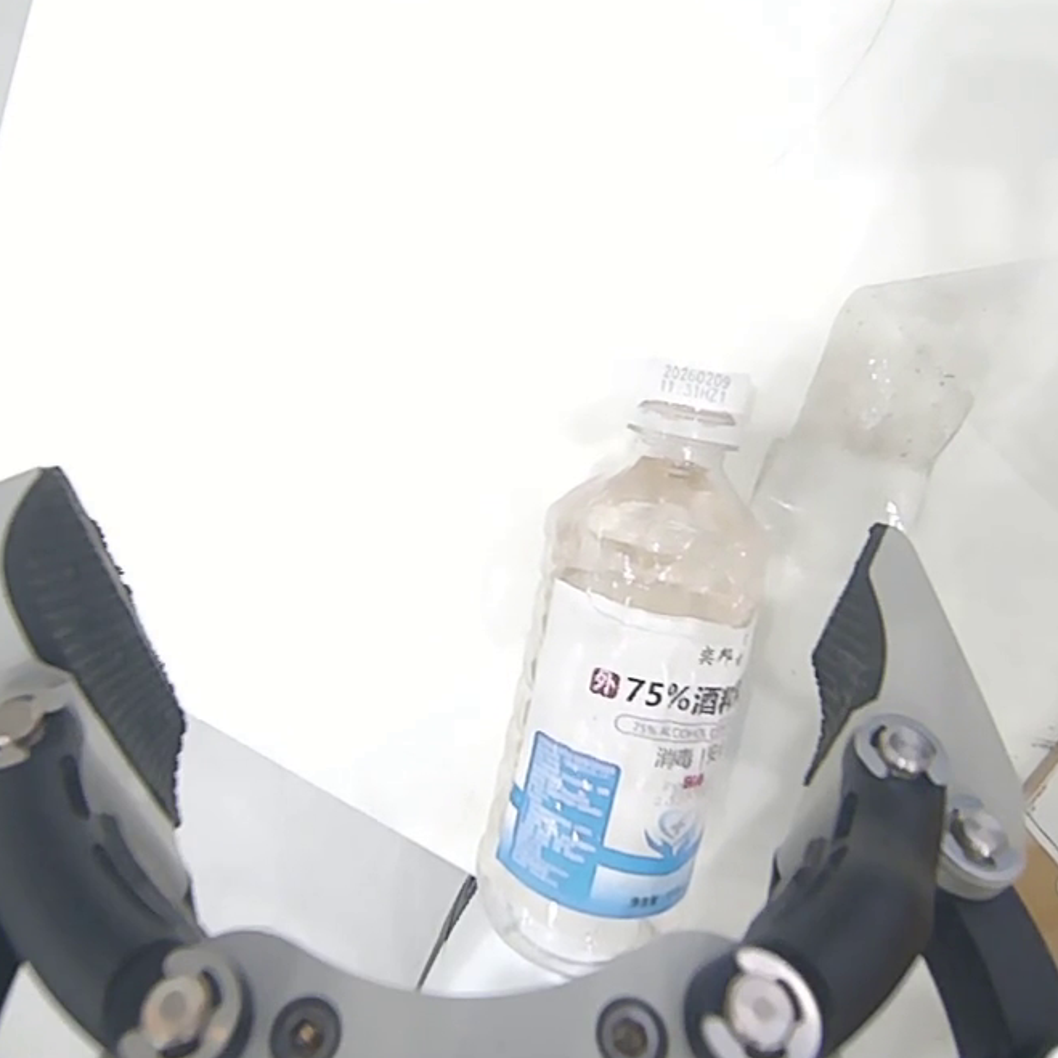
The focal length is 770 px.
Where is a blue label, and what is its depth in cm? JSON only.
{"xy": [551, 838], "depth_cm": 21.4}
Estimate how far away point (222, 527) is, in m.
0.30
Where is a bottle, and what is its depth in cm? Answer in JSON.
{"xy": [652, 585], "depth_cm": 19.9}
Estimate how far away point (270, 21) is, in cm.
25.5
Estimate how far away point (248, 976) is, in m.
0.06
